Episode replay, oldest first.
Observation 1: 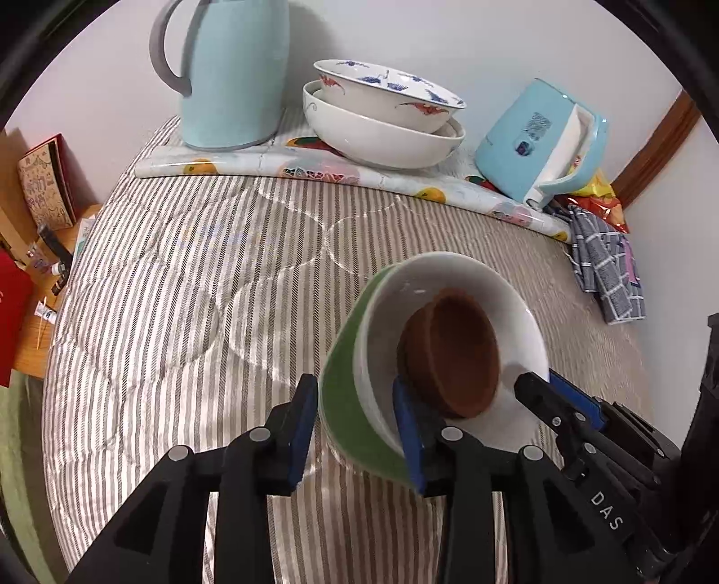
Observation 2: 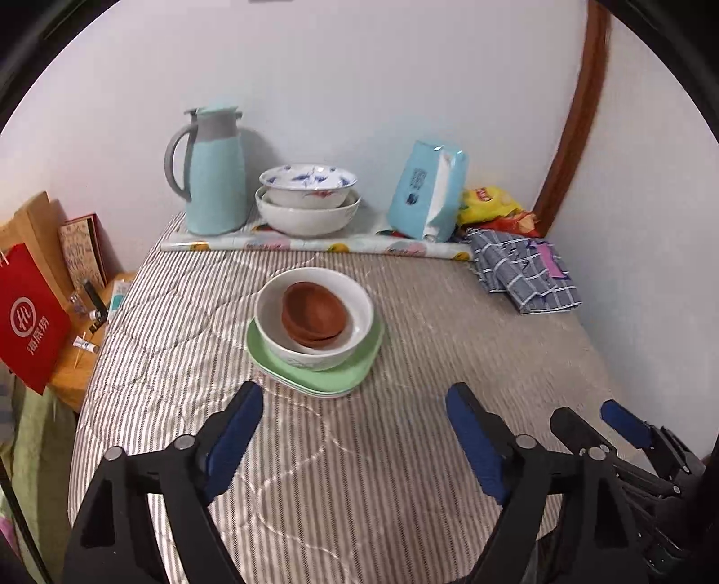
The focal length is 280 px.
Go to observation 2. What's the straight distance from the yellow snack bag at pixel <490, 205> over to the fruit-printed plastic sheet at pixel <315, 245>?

41.4 centimetres.

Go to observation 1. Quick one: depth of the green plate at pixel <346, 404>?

13.5 centimetres.

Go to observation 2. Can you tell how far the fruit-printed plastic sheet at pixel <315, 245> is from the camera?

45.5 centimetres.

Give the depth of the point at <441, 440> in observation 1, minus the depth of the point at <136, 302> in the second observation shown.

-25.1 centimetres.

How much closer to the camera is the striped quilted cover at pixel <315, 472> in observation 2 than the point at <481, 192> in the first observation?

5.5 centimetres.

